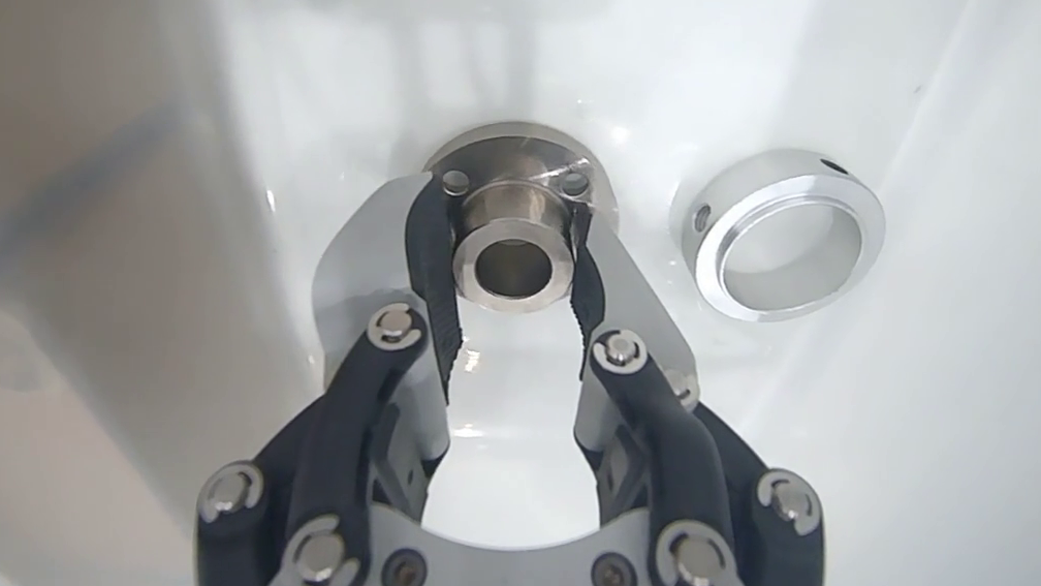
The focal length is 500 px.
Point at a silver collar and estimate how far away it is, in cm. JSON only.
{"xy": [785, 247], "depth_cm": 14.0}
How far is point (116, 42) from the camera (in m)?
0.087
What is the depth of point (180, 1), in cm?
10.0
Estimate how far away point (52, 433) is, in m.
0.075
